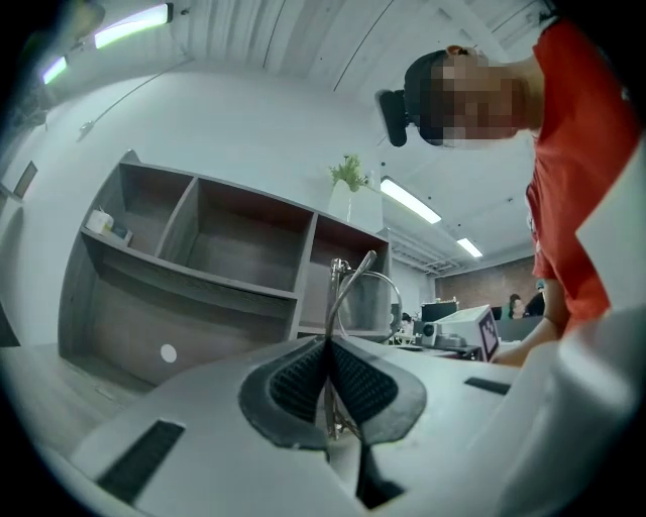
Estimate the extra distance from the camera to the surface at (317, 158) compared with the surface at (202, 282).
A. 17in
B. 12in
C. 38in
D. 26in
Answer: B
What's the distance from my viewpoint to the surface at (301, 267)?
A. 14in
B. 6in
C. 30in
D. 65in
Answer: A
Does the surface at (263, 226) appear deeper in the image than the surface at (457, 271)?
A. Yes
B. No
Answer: B
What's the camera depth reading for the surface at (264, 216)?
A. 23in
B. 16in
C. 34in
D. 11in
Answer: B
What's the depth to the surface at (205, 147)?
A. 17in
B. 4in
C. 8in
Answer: A
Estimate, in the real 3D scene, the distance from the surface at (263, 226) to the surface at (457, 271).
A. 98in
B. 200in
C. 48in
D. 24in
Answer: B
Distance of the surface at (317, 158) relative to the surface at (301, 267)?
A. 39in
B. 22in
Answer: B
